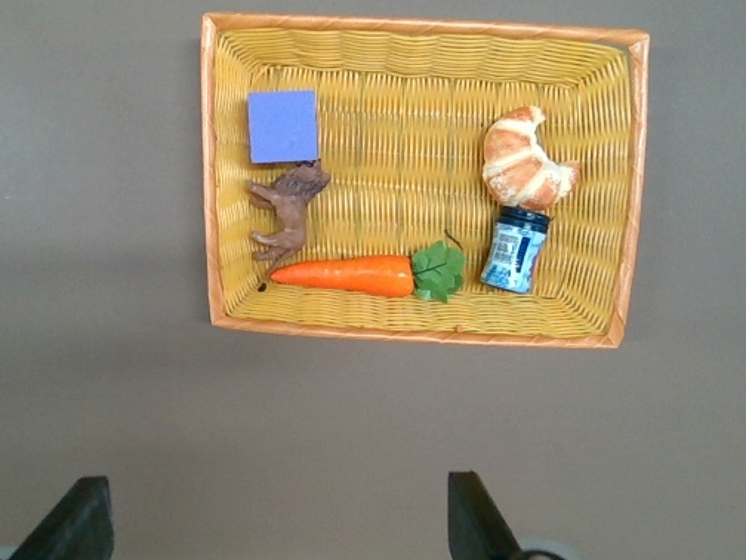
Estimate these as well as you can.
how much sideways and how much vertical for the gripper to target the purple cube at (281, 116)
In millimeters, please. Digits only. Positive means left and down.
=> [19, -158]
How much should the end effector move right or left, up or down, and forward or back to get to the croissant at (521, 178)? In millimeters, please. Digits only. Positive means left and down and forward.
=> [-201, -104, 379]
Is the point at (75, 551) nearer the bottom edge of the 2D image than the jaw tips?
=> yes
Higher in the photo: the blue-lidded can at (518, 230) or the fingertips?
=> the blue-lidded can at (518, 230)
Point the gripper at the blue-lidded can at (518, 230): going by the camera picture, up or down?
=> up
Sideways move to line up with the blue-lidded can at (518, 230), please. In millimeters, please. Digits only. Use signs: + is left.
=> -202
